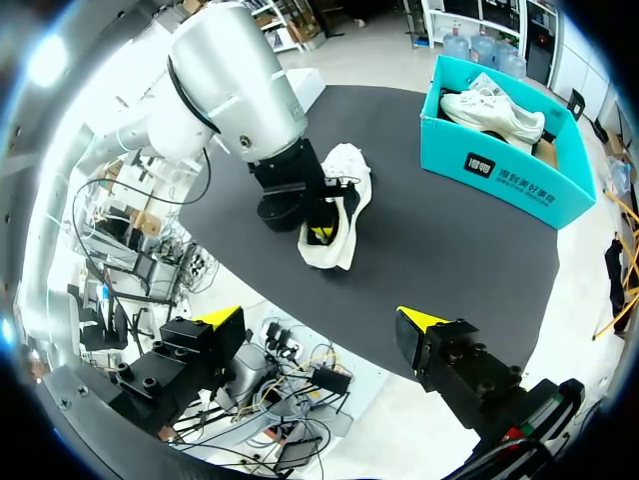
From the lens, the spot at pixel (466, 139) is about 0.26 m away.
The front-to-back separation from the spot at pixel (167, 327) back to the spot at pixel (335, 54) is 2.01 m.
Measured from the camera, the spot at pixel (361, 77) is 1.71 m away.
